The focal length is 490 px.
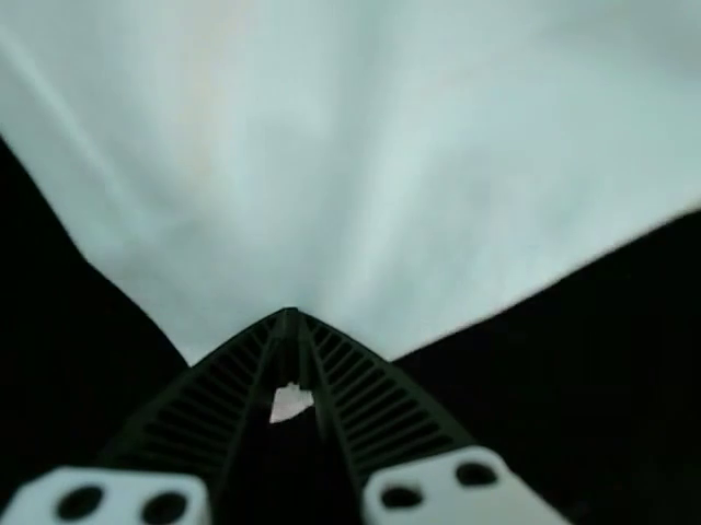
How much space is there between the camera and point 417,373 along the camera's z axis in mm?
146

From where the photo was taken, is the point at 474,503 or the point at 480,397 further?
the point at 480,397

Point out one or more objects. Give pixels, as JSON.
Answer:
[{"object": "white shirt", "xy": [362, 164]}]

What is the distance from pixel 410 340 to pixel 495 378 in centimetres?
3.2

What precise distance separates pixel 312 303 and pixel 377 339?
0.86 inches

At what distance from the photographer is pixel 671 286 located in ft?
0.467

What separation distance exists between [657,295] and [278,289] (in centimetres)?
10.9

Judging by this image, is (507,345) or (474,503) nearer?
(474,503)

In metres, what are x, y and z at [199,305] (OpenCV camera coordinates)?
(-0.040, 0.012, 0.132)

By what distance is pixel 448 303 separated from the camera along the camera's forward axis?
13.9cm

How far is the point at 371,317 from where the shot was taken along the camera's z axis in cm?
13.7

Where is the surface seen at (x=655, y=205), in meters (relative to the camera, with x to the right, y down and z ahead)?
(0.080, -0.015, 0.129)

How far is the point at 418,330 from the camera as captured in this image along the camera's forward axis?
0.462 feet

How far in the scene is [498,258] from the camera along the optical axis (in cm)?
13.5

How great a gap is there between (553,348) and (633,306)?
0.025m

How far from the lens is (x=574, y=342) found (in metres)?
0.148

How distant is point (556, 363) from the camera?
0.495ft
